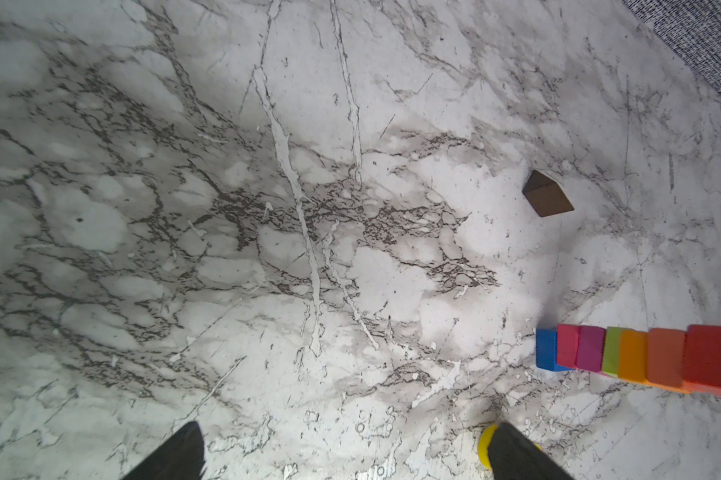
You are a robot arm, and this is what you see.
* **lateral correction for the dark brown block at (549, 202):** Right
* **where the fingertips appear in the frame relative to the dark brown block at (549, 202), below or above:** Below
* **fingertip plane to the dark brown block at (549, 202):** 0.173 metres
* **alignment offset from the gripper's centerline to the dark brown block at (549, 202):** Right by 0.167 metres / up by 0.027 metres
